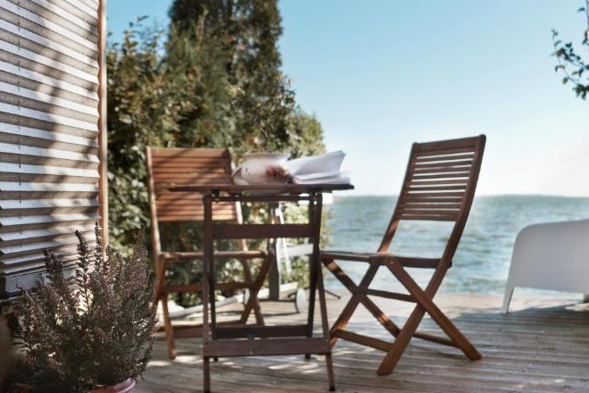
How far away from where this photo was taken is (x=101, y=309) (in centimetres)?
170

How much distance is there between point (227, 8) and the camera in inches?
401

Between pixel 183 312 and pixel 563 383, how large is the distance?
2.00m

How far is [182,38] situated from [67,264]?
8.99ft

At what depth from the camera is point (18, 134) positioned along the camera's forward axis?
6.88 feet

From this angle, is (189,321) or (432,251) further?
(432,251)

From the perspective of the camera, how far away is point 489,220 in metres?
26.5

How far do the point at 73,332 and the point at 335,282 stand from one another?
6435mm

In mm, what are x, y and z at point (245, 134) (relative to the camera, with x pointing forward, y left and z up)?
(5079, 377, 479)

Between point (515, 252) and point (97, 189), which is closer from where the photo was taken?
point (97, 189)

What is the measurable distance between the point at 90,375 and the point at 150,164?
210 centimetres

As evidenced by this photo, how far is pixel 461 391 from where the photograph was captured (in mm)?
2530

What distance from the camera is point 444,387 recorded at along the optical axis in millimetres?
2596

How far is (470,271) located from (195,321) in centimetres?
1185

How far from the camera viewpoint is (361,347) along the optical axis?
11.1 ft

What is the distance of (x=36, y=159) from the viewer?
220cm

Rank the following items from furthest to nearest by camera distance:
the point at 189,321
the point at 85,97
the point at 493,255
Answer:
the point at 493,255 > the point at 189,321 > the point at 85,97

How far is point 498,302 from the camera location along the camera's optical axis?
16.1ft

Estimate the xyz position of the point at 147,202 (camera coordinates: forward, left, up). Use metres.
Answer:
(4.18, 0.93, -0.04)

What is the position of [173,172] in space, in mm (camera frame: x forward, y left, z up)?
(3776, 685, 135)

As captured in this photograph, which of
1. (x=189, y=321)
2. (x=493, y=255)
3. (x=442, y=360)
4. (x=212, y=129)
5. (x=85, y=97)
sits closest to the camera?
(x=85, y=97)

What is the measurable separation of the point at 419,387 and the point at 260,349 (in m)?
0.65

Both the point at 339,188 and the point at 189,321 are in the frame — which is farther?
the point at 189,321
